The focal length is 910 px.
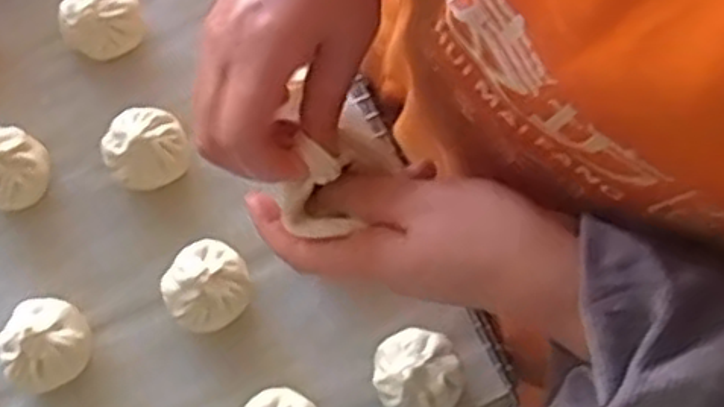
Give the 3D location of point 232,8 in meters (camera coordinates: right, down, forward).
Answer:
(-0.055, -0.083, 0.381)

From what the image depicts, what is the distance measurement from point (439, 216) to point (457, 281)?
2.8 centimetres

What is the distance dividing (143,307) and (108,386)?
0.176 feet

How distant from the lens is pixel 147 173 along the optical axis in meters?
0.560

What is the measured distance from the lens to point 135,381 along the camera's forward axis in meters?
0.564

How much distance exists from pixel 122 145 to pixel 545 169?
0.282 metres

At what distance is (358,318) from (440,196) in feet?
0.710

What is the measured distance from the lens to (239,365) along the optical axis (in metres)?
0.575

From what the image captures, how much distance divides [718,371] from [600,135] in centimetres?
9.3

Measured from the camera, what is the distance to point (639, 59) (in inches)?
10.93

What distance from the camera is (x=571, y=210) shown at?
1.315 ft

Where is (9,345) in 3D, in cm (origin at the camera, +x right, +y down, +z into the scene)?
(-20.9, 8.4, 52.0)

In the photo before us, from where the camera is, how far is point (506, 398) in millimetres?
587

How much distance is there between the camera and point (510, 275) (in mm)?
367

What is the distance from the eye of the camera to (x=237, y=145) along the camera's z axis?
0.380 m

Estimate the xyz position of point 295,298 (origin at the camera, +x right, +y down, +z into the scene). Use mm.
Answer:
(-44, 61, 584)

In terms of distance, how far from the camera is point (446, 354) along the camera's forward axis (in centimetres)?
55.1
